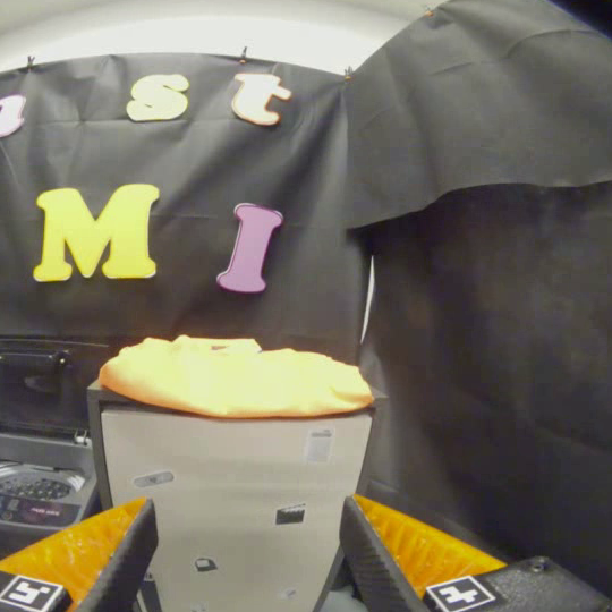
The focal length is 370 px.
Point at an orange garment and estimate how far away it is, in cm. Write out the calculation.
Position in the image: (206, 376)
Edges: (101, 371), (367, 385)
Apparent size = sqrt((367 - 101)**2 + (385 - 371)**2) = 266 px
Real size ~ 33.3 cm
Distance = focal length * real size / apparent size = 370 * 33.3 / 266 = 46.3 cm
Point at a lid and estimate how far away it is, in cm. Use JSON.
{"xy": [31, 374], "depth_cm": 65.6}
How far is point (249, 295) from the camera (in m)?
1.02
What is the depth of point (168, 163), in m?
0.87
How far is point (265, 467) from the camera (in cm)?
42.3
